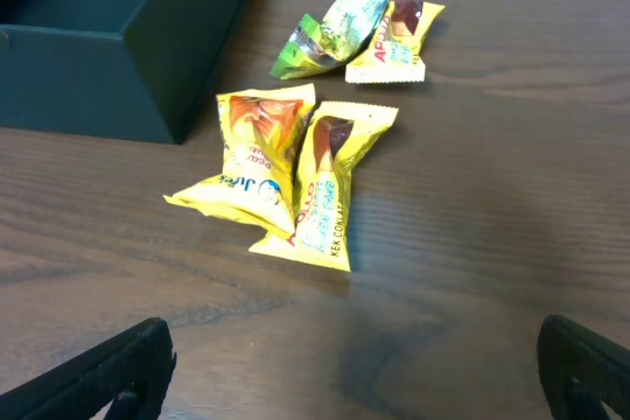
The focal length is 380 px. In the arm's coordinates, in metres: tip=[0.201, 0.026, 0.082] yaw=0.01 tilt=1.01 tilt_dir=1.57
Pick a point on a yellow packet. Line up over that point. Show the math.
Yellow packet: pixel (348, 126)
Spot straight below the gripper: (343, 396)
Offset right in the picture ~ 0.000 m
Offset up in the picture ~ 0.138 m
Picture right, in the arm's axes = (cos(yaw), sin(yaw)) = (cos(0.01), sin(0.01)) = (1.000, 0.010)
Picture up, in the arm's axes = (-sin(yaw), cos(yaw)) = (-0.010, 1.000)
Move = offset right * picture right + offset up * picture up = 0.000 * (1.000, 0.010) + 0.138 * (-0.010, 1.000) = (-0.001, 0.138) m
Target = tip + move = (0.201, 0.026) + (-0.001, 0.138) = (0.200, 0.164) m
Length of the move = sqrt((-0.001)**2 + 0.138**2) = 0.138 m
Already lined up (within 0.02 m)? 0.138 >= 0.02, so no
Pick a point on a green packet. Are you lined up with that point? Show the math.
Green packet: pixel (324, 42)
Spot straight below the gripper: (343, 396)
Offset right in the picture ~ -0.017 m
Offset up in the picture ~ 0.214 m
Picture right, in the arm's axes = (cos(yaw), sin(yaw)) = (cos(0.01), sin(0.01)) = (1.000, 0.010)
Picture up, in the arm's axes = (-sin(yaw), cos(yaw)) = (-0.010, 1.000)
Move = offset right * picture right + offset up * picture up = -0.017 * (1.000, 0.010) + 0.214 * (-0.010, 1.000) = (-0.019, 0.214) m
Target = tip + move = (0.201, 0.026) + (-0.019, 0.214) = (0.182, 0.240) m
Length of the move = sqrt((-0.019)**2 + 0.214**2) = 0.215 m
Lined up (within 0.02 m)? 0.215 >= 0.02, so no
